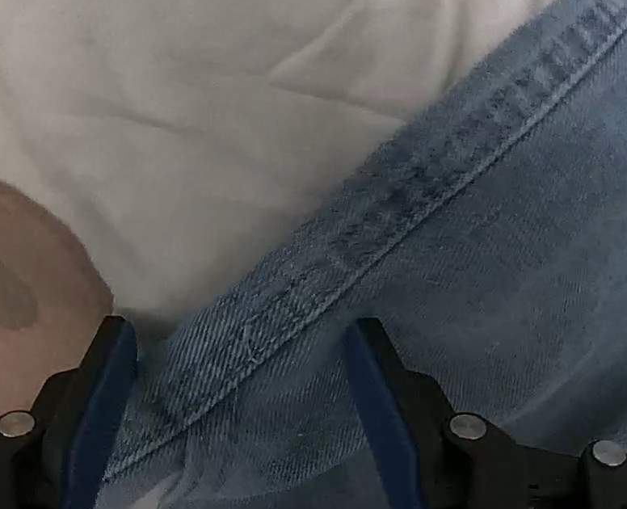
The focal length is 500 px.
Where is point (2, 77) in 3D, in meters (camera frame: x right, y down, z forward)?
(-0.065, -0.036, 0.084)

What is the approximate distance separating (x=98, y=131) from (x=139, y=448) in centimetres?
8.2

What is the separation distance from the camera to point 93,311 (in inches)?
4.41

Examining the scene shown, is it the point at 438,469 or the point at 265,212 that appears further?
the point at 265,212

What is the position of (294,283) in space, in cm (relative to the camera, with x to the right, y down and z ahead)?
(-0.4, 0.7, 11.5)

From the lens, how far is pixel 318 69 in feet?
0.344

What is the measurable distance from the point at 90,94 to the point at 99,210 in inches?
1.03

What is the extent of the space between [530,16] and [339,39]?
5.9 cm

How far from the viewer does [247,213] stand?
0.116m

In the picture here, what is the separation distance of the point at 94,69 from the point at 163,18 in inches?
0.71

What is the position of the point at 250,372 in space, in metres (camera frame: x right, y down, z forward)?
(-0.015, 0.029, 0.118)

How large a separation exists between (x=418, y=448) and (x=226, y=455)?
66 mm

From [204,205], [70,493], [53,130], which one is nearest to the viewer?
[70,493]

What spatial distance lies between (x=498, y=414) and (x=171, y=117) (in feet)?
0.401

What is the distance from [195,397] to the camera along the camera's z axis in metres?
0.118

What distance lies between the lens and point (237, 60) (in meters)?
0.098

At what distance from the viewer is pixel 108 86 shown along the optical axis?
9.2 centimetres

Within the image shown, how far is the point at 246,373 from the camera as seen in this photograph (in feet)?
0.386

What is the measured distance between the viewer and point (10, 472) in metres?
0.061

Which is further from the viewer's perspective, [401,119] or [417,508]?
[401,119]

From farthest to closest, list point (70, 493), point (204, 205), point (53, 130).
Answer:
point (204, 205)
point (53, 130)
point (70, 493)

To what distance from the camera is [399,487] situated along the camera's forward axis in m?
0.081
